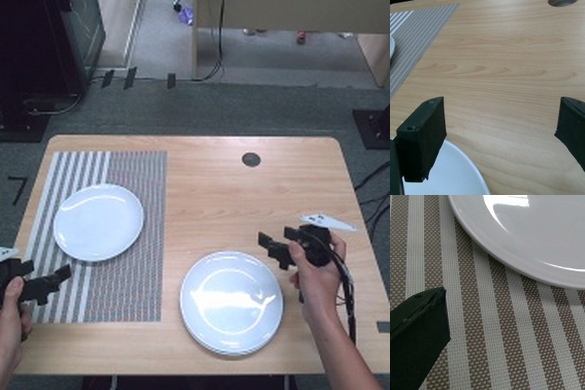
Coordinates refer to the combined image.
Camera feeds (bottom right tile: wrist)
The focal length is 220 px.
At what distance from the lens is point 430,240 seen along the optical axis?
0.177 metres

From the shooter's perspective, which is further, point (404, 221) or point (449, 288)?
point (404, 221)

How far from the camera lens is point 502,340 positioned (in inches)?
5.89

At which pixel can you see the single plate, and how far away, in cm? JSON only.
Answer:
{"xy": [544, 216], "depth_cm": 20.9}

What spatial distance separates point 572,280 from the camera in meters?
0.162

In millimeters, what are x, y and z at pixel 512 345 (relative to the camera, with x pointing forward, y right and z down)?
(149, 17, 35)

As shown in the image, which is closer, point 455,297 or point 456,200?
point 455,297

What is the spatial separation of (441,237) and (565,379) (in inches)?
5.36

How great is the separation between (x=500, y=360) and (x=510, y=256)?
7.7cm

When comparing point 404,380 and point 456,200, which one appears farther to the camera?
point 456,200

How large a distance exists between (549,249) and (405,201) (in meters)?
0.122

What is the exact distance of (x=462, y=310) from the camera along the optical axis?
156mm

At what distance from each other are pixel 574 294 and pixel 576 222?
8.5cm

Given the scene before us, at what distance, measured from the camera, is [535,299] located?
16.6cm

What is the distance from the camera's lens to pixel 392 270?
0.163 metres

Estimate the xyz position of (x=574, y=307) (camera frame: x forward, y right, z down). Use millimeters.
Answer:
(167, 67, 12)

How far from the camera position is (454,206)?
0.173 m

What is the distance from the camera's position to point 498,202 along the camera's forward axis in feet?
0.676
